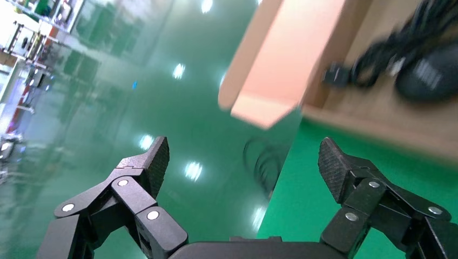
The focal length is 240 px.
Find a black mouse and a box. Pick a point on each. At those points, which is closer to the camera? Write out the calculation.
Black mouse: at (426, 80), depth ≈ 25.8 cm
Box: at (304, 34), depth ≈ 39.2 cm
Depths: 25.8 < 39.2
Answer: black mouse
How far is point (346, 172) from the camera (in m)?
0.119
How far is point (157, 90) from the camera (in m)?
1.820
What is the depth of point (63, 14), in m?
4.086
